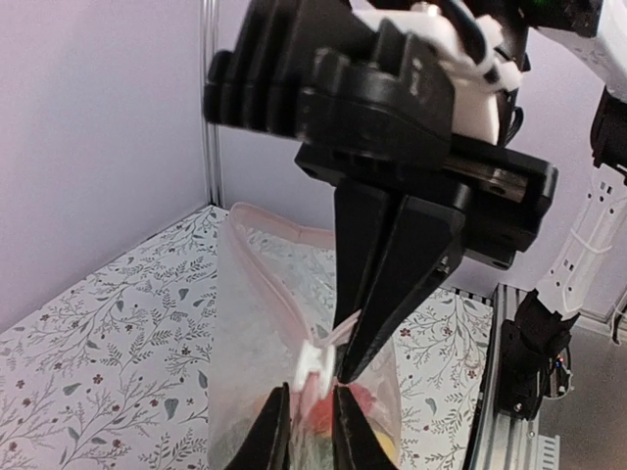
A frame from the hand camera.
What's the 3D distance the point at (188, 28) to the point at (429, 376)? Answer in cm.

81.8cm

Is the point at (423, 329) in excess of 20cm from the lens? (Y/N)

Y

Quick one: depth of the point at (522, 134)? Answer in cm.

48.3cm

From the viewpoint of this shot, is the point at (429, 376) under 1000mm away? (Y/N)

Y

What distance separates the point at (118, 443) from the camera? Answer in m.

0.307m

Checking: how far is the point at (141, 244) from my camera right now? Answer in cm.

67.1cm

